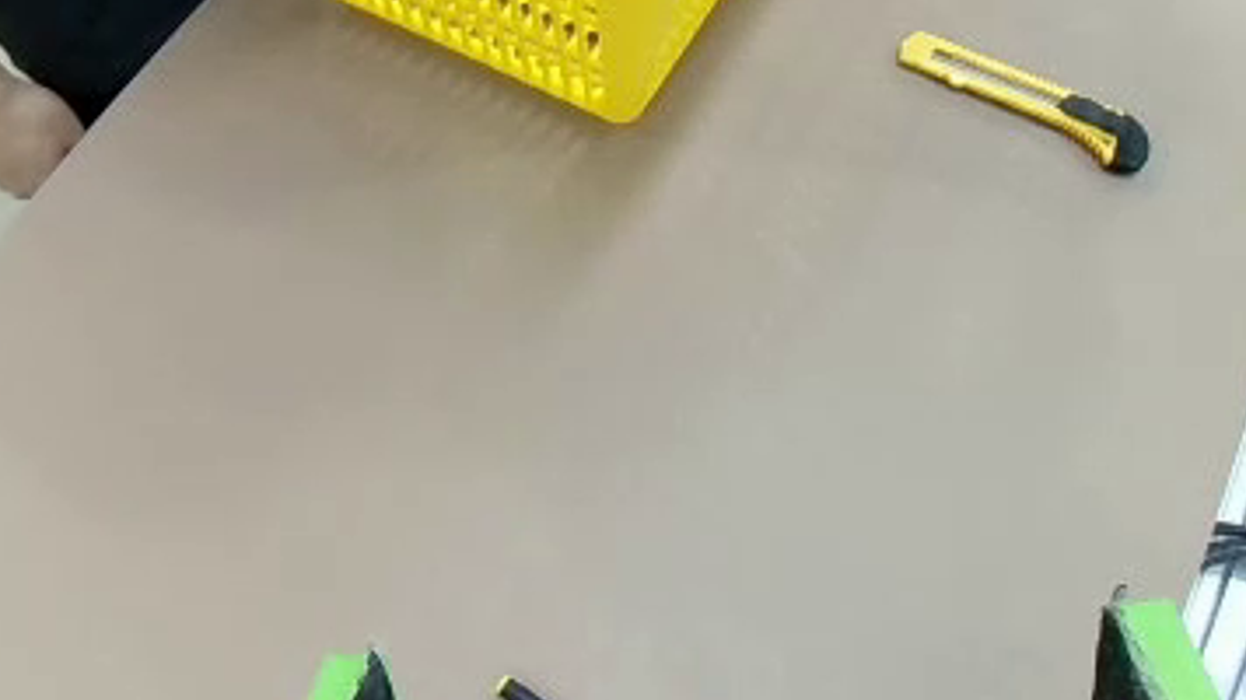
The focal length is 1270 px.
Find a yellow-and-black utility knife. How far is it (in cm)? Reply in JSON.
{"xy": [1097, 124], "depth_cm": 64.8}
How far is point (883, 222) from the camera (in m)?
0.625
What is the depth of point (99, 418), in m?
0.551
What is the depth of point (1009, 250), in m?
0.623
